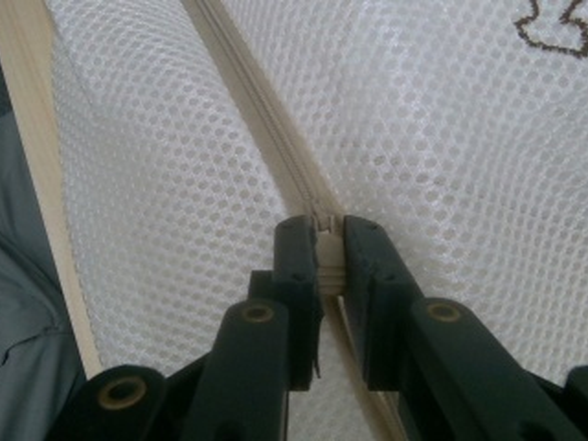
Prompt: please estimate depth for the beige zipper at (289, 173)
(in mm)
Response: 105

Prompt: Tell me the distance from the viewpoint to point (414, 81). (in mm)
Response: 119

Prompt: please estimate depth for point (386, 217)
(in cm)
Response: 10

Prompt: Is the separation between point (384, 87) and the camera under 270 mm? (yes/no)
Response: yes

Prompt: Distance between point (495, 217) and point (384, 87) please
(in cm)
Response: 5

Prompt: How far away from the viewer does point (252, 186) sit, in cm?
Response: 10

